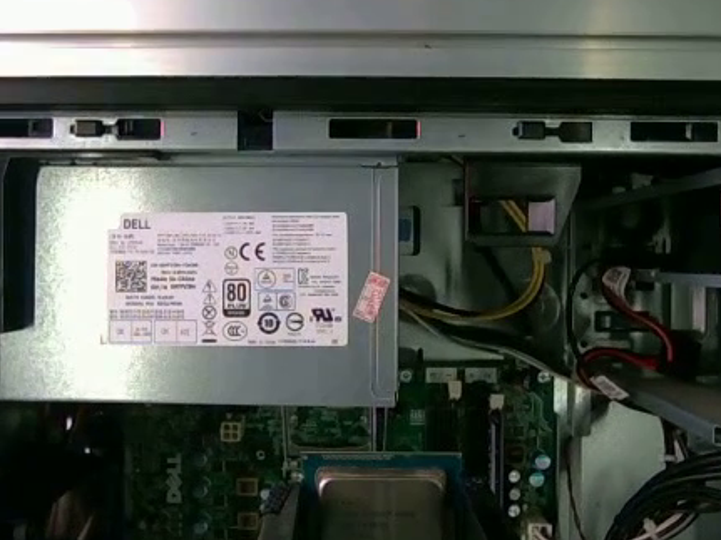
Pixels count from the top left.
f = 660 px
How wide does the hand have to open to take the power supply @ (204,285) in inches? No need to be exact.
3 inches
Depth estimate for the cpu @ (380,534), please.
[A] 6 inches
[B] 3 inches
A
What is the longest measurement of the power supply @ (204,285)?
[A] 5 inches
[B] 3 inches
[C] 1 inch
A
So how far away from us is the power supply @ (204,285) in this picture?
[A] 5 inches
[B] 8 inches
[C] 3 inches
B
